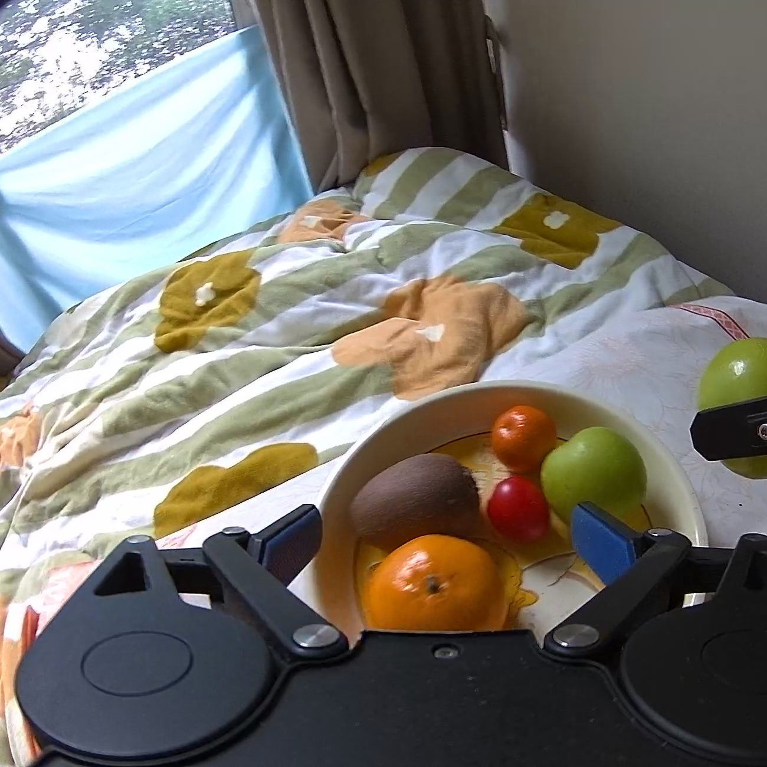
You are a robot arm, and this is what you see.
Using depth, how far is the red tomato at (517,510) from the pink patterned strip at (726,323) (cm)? 25.6 cm.
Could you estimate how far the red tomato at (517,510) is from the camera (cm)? 21.2 cm.
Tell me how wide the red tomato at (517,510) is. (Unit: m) 0.030 m.
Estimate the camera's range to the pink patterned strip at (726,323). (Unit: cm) 31.2 cm.
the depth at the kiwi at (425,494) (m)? 0.211 m.
